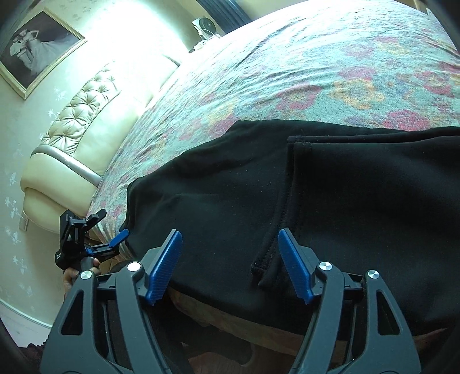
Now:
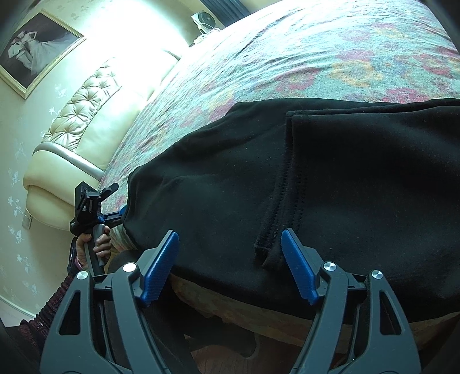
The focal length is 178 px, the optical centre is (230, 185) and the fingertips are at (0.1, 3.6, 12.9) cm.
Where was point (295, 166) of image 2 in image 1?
[294, 195]
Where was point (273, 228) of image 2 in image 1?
[271, 251]
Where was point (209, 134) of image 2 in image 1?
[209, 152]
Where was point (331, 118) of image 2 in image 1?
[333, 148]
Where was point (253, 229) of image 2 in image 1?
[251, 251]
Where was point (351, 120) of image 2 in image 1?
[352, 151]
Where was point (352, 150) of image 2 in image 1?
[351, 182]
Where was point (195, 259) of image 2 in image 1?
[194, 278]
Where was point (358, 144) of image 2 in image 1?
[356, 176]
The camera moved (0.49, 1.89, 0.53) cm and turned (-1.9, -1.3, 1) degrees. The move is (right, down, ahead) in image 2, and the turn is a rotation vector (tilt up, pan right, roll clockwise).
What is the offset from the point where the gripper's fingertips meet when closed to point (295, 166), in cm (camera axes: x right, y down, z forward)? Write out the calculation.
Match in image 1: (294, 195)
Lens distortion: small
With the camera's turn undone = (294, 195) rotated by (1.9, 1.3, -1) degrees = (299, 188)
Parallax in y = 188 - 166 = 22 px
Pixels from centre = 188 - 185 = 3 px
Depth = (focal length * move down - pixels from centre * move ahead) / parallax = (178 * 1.89 - 3 * 0.53) / 22 = (336.42 - 1.59) / 22 = 334.83 / 22 = 15.2 cm
Right of the camera ≈ 5.8 cm
Down from the camera ≈ -1.8 cm
From the fingertips = (right, down, depth) - fingertips = (5.8, -1.8, 15.2) - (0.1, 3.6, 12.9) = (5.7, -5.4, 2.3) cm
Between the fingers? no
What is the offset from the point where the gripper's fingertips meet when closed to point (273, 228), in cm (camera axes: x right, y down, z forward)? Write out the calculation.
Match in image 1: (271, 251)
Lens distortion: too large to triangulate
Depth by eye ≈ 13.2 cm
Right of the camera ≈ 3.3 cm
Down from the camera ≈ 3.3 cm
From the fingertips = (right, down, depth) - fingertips = (3.3, 3.3, 13.2) - (0.1, 3.6, 12.9) = (3.2, -0.3, 0.3) cm
Between the fingers? maybe
